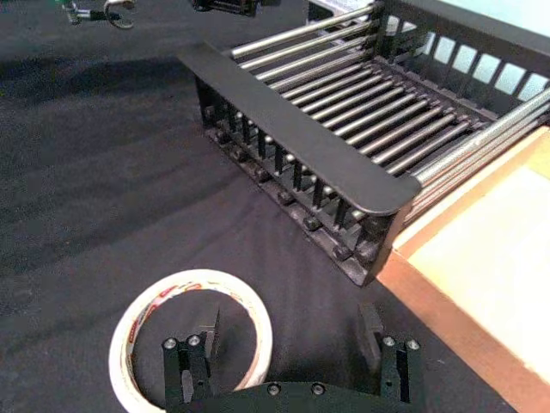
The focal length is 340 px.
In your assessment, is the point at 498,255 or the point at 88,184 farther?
the point at 88,184

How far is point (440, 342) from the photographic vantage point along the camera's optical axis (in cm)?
20.2

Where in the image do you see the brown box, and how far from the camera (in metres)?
[482,257], 0.238 metres

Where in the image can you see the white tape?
[192,332]

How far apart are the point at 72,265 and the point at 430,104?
35.7 centimetres

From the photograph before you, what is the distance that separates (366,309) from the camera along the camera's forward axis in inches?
6.86

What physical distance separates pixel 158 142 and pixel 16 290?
168 millimetres

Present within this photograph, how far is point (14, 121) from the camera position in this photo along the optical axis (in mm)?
352

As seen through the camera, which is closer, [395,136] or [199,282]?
[199,282]

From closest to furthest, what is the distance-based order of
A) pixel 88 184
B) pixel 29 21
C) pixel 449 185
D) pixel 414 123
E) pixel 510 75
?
pixel 449 185, pixel 88 184, pixel 414 123, pixel 510 75, pixel 29 21

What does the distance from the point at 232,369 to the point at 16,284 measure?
161 millimetres

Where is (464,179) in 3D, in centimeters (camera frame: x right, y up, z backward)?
(12.7, 2.2, -22.8)

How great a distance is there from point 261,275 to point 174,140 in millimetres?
173

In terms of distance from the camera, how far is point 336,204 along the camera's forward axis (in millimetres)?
246

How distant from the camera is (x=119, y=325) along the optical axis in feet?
0.641

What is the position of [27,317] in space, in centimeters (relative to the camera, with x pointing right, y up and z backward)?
(-15.8, -6.7, -21.2)

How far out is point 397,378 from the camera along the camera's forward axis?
142 mm

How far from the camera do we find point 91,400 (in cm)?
18.1

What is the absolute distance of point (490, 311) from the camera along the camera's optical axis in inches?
8.38

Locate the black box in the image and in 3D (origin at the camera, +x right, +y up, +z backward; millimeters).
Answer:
(292,121), at (9, 53, -201)
